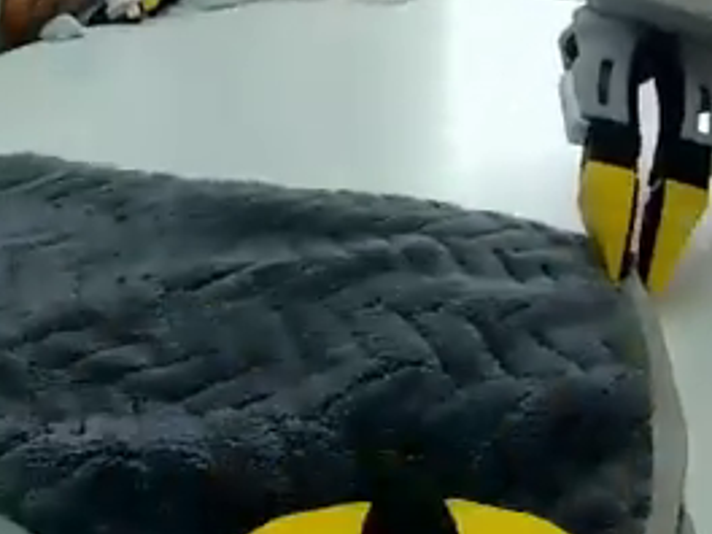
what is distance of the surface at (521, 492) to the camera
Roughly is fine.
0.12 m

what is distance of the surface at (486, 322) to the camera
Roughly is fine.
0.16 m

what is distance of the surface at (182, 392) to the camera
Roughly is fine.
0.14 m

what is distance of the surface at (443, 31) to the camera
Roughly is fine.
0.83 m

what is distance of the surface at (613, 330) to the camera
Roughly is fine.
0.17 m

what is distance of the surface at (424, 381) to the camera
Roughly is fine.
0.14 m

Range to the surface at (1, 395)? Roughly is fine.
0.14 m

